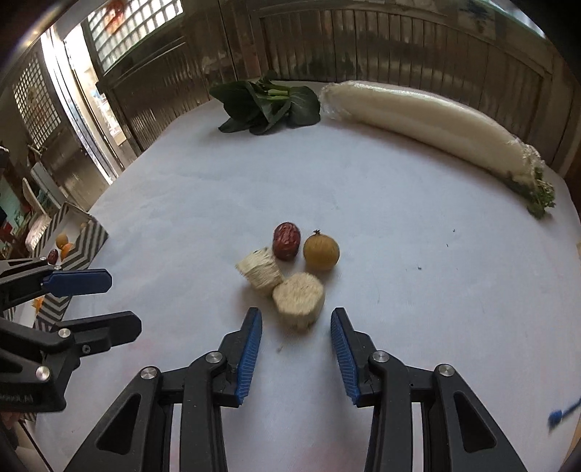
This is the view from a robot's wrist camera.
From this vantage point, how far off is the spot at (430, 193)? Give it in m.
That's 0.174 metres.
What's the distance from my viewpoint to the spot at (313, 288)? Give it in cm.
Its depth is about 12.5 centimetres.
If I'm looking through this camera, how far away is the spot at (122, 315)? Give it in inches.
Somewhere near 3.5 inches.
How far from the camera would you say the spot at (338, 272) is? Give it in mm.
The spot at (338, 272) sits about 147 millimetres away.
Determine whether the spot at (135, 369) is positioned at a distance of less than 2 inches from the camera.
No.
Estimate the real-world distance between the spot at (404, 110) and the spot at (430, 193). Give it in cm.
It comes to 11.2 centimetres.
